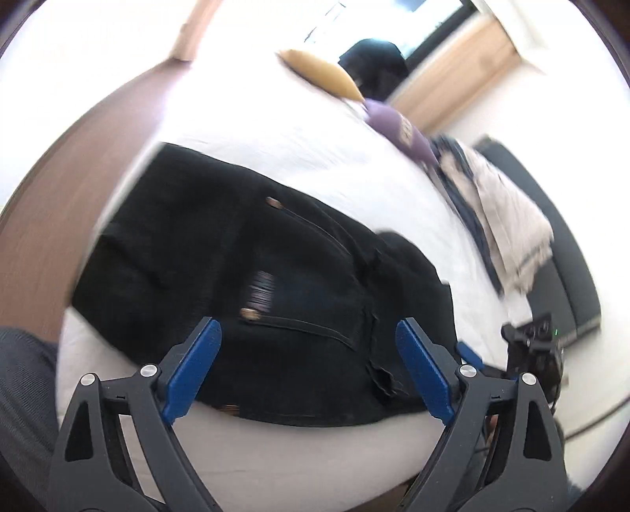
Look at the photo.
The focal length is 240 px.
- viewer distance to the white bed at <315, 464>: 17.0 cm
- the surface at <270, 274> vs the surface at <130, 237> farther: The surface at <270, 274>
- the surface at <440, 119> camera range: 266.8 cm
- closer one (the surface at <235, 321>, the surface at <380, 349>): The surface at <235, 321>
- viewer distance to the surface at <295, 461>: 16.3 cm
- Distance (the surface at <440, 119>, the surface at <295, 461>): 375.4 cm
